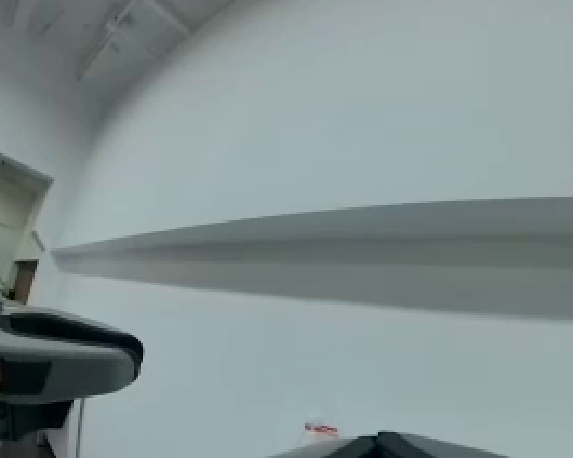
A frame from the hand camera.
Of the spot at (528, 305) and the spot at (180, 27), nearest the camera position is the spot at (528, 305).
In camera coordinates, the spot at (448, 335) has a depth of 49.4 cm.
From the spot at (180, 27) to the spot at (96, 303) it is 173.2 cm.
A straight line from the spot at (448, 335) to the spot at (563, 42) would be 56.3 cm long.
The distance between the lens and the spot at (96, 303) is 179.2 cm.
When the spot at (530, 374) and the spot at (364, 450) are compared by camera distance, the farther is the spot at (530, 374).
